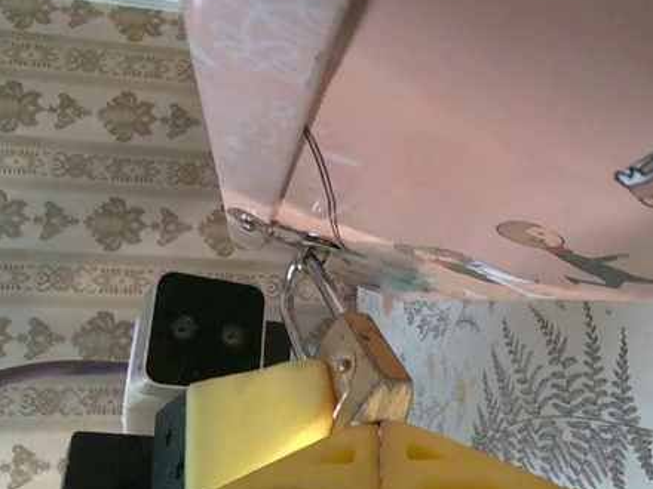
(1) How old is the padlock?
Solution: Can't tell from the photo.
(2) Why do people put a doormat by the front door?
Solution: It lets people wipe their shoes so less dirt gets inside.
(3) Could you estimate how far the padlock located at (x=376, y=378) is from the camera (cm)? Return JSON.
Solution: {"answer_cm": 11.3}
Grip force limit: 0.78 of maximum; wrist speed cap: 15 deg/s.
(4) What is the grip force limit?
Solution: The grip force limit is 0.78 of maximum.
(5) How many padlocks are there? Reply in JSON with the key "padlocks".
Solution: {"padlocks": 1}
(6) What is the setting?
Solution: It looks like an indoor spot with patterned wallpaper behind a pink panel with cartoon figures on it.
